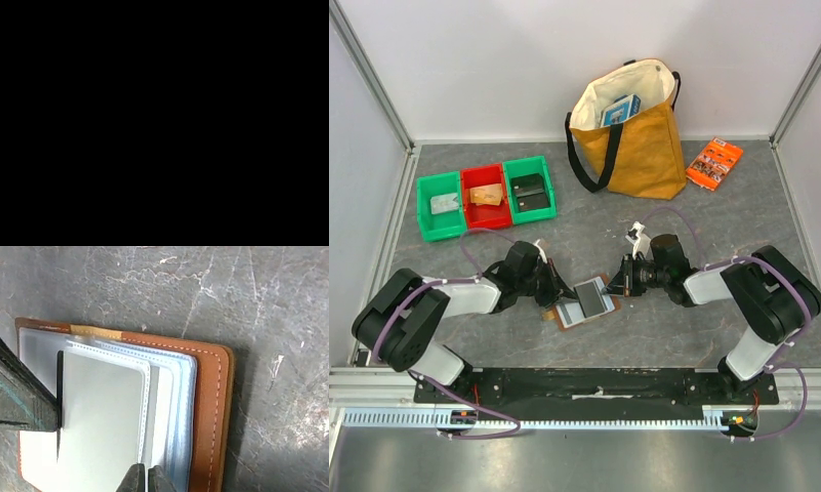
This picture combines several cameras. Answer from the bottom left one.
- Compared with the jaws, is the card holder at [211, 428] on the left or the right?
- For alignment with the card holder at [211, 428], the direction of travel is right.
